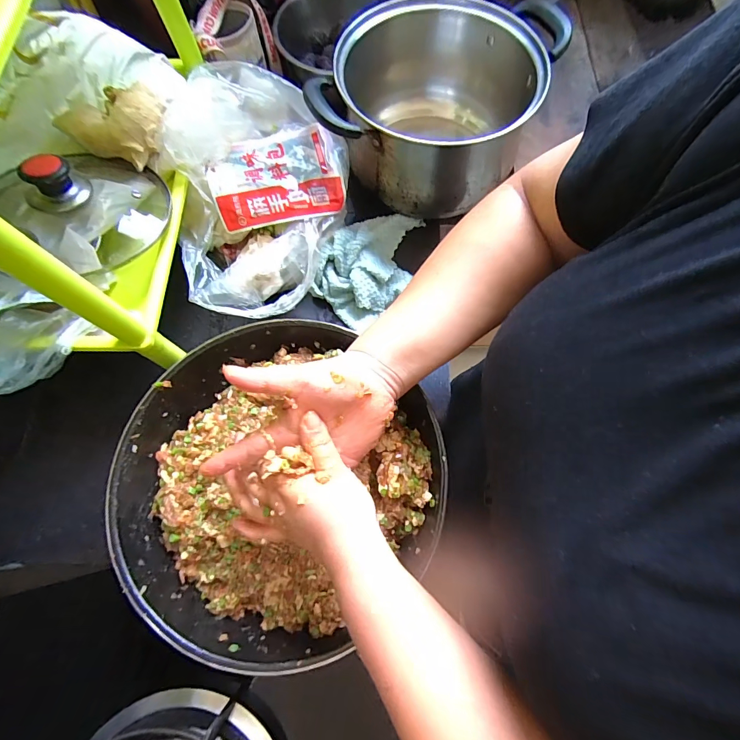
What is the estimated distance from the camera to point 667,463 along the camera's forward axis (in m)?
0.147

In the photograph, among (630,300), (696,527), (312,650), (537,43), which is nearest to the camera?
(696,527)

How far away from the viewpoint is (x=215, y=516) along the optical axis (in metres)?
0.365

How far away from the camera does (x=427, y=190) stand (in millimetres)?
481

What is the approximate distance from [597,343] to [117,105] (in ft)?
1.705

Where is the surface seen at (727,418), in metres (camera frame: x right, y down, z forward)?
(0.133, 0.018, 0.135)

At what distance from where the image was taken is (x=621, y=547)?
0.152 meters

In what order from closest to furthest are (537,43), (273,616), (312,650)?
(312,650), (273,616), (537,43)

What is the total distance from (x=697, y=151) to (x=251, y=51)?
59.9 centimetres

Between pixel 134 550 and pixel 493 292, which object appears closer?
pixel 493 292

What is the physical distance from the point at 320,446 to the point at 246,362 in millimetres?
203

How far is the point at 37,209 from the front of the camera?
382 mm

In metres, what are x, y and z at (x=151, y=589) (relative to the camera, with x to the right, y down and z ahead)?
(-0.194, 0.196, 0.343)

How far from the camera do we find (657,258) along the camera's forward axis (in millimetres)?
167

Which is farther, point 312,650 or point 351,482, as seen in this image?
point 312,650

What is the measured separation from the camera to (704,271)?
148 mm

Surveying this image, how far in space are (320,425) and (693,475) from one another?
214mm

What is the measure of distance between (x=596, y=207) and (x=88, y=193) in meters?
0.477

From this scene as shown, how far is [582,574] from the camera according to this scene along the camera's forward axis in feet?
0.532

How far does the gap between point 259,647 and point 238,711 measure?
0.374ft

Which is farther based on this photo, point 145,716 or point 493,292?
point 145,716

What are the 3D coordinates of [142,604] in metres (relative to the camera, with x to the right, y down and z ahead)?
(-0.194, 0.200, 0.328)

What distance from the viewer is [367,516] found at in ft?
0.905
